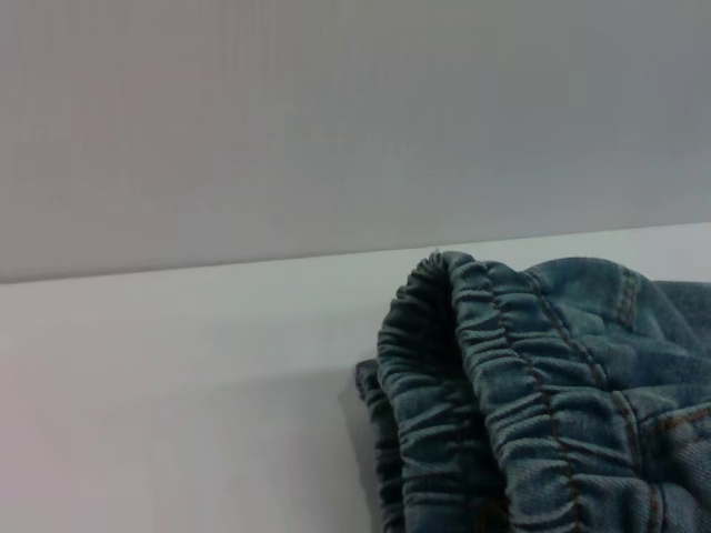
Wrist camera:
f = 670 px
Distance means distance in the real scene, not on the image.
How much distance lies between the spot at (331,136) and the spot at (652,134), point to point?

~0.198 m

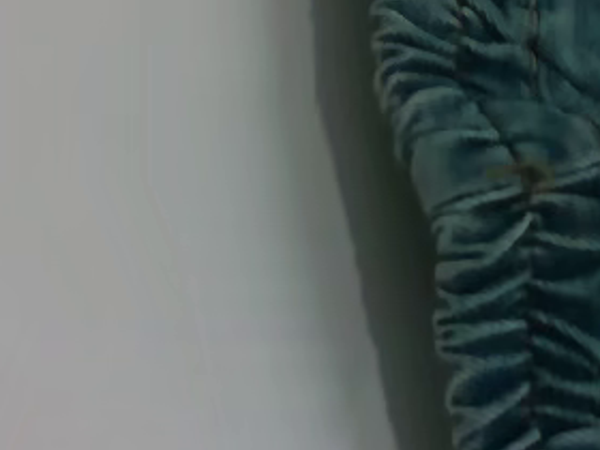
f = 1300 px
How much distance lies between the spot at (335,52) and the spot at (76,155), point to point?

~0.071 m

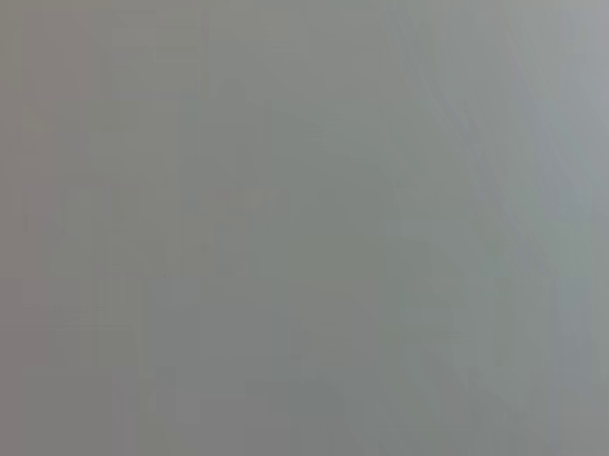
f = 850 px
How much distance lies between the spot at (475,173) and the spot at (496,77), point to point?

~0.023 m

